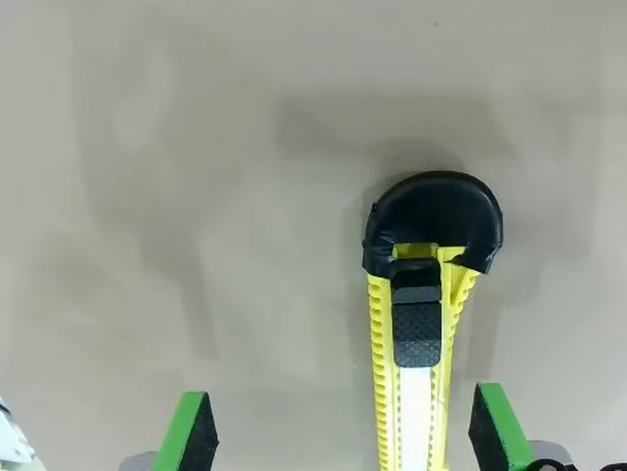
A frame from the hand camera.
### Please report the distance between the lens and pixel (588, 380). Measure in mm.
149 millimetres.

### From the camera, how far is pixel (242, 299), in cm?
15.2 centimetres.

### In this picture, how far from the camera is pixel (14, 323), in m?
0.169 metres.

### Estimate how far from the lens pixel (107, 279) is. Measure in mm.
155 millimetres.

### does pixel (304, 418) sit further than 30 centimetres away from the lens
No.

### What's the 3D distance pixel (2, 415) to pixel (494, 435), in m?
0.461 metres.

